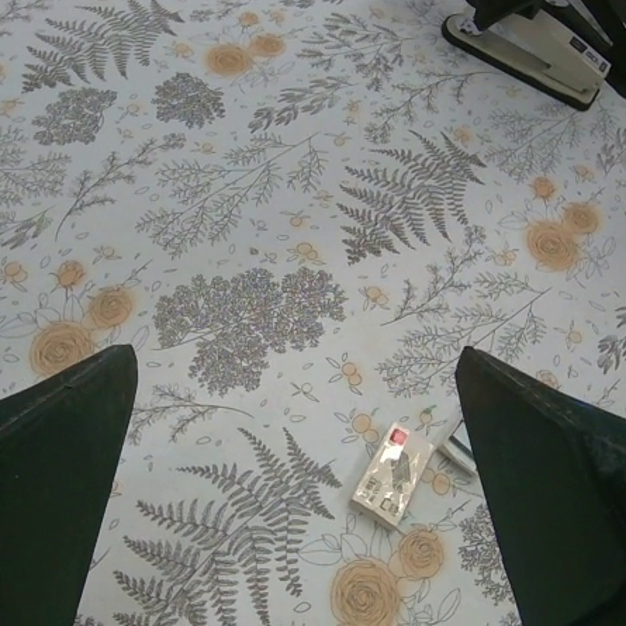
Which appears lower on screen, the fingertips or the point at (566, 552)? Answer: The point at (566, 552) is lower in the shot.
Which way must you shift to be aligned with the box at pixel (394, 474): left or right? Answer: I'm going with right.
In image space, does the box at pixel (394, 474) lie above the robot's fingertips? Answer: No.
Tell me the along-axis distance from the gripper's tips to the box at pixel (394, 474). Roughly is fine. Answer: Around 4 cm forward.
